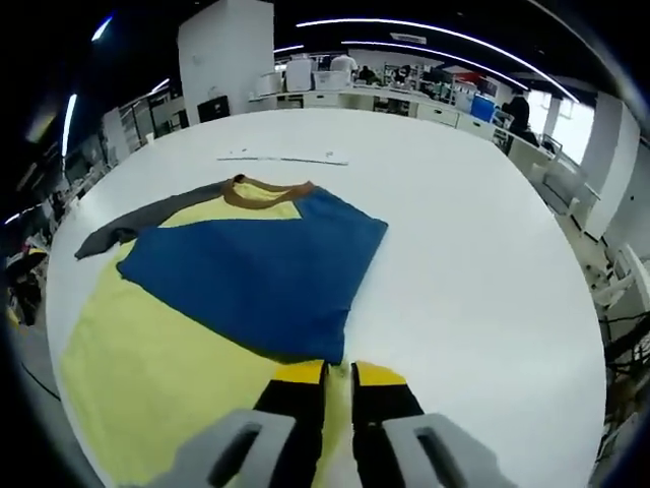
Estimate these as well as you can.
(1) I'm checking: pixel column 404, row 208 further than 40 centimetres from the camera?
Solution: No.
(2) For the log: distance between pixel column 475, row 103 and pixel column 328, row 155 (centimetres)?
Solution: 225.5 centimetres.
(3) So how far away from us is pixel column 266, row 306 in this picture (centimetres)?
Solution: 15.1 centimetres.
(4) From the camera, how far is pixel column 298, row 374 (centimetres)?
Solution: 8.9 centimetres.
(5) How much farther into the scene does pixel column 328, row 155 lie than pixel column 153, row 229 (centimetres)?
Solution: 12.8 centimetres.
